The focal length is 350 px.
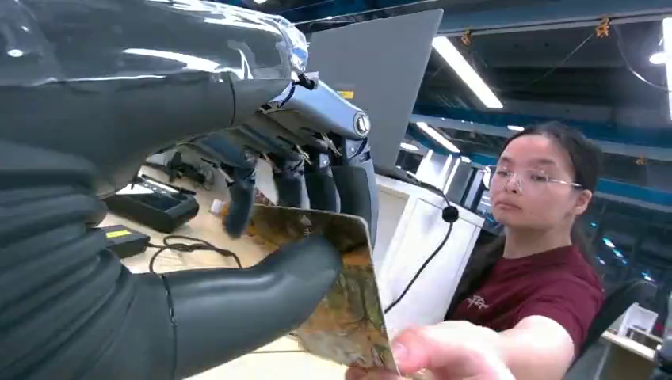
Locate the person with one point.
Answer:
[532,237]

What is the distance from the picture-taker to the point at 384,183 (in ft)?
1.700

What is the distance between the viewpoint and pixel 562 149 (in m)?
0.612

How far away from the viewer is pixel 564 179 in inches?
23.91

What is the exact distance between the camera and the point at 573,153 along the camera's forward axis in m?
0.611

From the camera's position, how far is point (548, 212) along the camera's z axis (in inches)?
24.46
